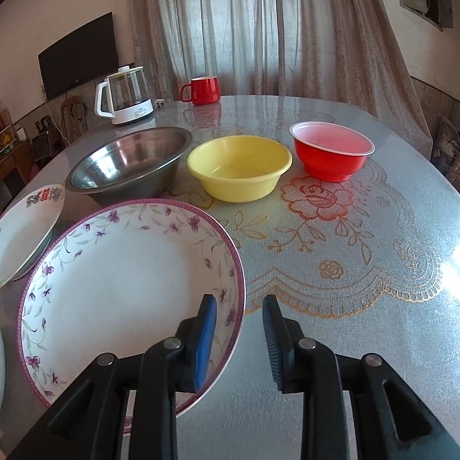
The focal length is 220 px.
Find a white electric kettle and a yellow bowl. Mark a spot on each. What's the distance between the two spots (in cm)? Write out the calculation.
White electric kettle: pixel (127, 96), depth ≈ 47.9 cm
Yellow bowl: pixel (236, 168), depth ≈ 27.9 cm
Offset across the image ≈ 44.6 cm
Depth offset = 47.9 - 27.9 = 20.0 cm
Distance = √(offset across the image² + depth offset²) = √(44.6² + 20.0²) = 48.9 cm
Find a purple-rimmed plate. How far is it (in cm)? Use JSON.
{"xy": [115, 285], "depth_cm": 16.6}
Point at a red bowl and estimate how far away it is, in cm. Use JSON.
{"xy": [331, 152], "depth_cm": 21.6}
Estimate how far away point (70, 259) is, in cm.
17.6
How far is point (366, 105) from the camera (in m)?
1.19
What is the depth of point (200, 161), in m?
0.25
